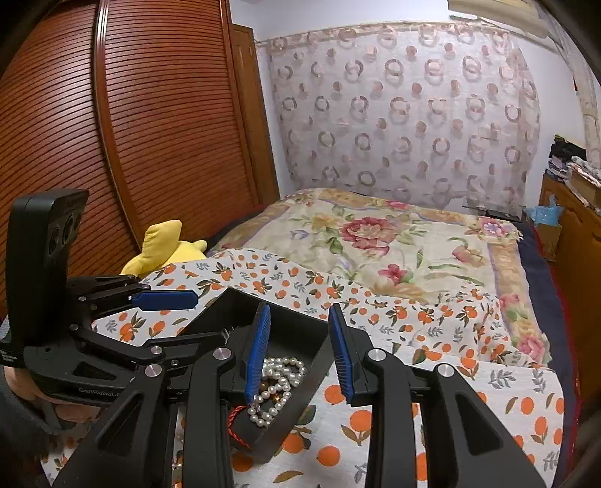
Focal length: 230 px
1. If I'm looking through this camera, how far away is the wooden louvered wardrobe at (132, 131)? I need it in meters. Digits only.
0.595
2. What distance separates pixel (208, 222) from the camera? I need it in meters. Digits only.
1.036
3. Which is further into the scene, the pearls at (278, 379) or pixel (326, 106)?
pixel (326, 106)
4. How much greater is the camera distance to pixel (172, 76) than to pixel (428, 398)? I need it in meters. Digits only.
0.587
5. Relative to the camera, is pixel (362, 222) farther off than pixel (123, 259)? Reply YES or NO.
YES.
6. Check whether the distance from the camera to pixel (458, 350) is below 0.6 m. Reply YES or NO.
YES.
